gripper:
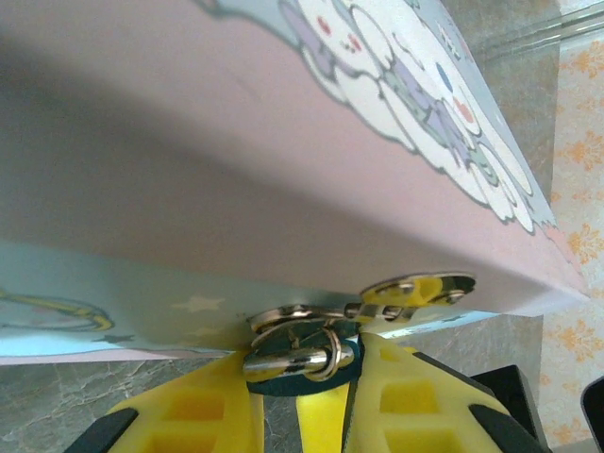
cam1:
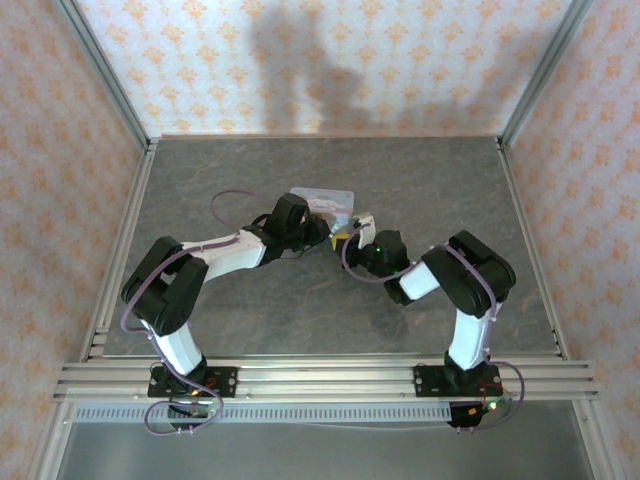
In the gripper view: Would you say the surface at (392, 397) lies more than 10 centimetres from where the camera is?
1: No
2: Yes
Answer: 1: No
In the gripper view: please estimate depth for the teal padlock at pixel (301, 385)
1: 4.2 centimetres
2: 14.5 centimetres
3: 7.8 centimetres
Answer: 3: 7.8 centimetres
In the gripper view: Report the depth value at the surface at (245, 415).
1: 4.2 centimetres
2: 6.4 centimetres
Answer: 2: 6.4 centimetres
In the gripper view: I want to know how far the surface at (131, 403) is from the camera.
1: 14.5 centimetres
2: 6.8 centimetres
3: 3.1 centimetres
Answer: 2: 6.8 centimetres
